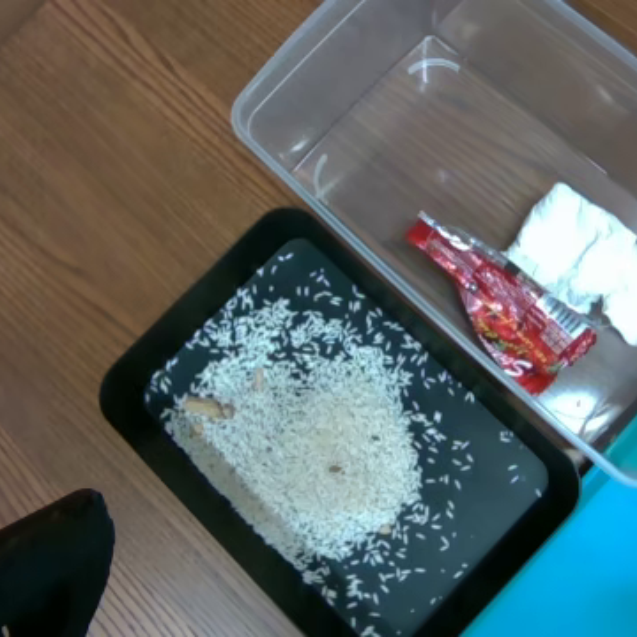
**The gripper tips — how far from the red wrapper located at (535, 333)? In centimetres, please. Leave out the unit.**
28.4

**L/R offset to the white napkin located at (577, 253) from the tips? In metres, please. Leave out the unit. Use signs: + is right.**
0.121

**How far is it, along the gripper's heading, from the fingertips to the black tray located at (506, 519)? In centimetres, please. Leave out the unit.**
21.5

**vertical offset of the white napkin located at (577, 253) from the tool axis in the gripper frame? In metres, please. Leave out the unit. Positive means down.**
0.052

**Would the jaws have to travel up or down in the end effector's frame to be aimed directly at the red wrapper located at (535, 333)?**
down

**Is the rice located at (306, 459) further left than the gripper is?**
Yes

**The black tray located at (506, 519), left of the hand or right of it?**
right

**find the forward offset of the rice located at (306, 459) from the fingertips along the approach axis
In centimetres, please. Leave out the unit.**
24.3

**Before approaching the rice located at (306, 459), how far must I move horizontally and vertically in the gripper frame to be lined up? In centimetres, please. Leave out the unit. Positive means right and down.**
(-5.7, 18.7)

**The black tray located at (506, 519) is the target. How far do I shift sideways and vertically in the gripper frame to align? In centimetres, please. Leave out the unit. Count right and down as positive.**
(7.8, 21.5)

